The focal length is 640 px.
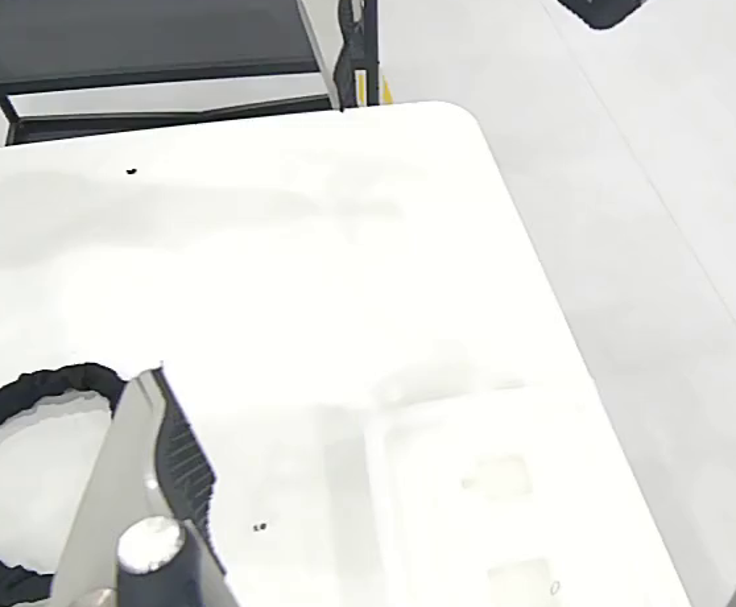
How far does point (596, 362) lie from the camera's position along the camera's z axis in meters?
1.24

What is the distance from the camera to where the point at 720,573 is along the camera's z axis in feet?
3.24

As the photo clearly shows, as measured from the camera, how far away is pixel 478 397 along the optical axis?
0.52 metres

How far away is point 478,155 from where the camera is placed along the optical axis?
2.398 ft

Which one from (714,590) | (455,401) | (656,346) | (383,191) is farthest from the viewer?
(656,346)

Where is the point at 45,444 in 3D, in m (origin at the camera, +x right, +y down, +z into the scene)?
(-0.254, 0.114, 0.556)

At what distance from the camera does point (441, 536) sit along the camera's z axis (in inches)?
18.13

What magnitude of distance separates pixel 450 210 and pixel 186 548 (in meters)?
0.62

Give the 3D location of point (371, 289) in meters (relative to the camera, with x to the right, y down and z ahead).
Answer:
(0.000, -0.011, 0.631)

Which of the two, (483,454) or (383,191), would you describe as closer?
(483,454)

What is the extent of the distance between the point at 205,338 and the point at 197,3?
877 millimetres

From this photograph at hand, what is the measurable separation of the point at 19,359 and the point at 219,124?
321mm

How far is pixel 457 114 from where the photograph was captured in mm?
767

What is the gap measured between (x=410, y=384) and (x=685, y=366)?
2.949 feet

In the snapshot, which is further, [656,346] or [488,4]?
[488,4]

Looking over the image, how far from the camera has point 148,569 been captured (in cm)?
8.8

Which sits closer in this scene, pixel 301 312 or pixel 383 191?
pixel 301 312

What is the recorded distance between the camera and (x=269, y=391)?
0.57m

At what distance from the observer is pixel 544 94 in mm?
1737

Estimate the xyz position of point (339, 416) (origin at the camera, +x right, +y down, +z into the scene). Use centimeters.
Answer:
(-2.7, 9.9, 55.8)

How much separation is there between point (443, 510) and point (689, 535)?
80.7cm

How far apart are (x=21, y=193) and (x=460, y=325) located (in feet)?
1.49

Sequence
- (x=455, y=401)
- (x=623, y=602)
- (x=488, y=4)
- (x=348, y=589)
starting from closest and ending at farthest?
(x=623, y=602) < (x=348, y=589) < (x=455, y=401) < (x=488, y=4)
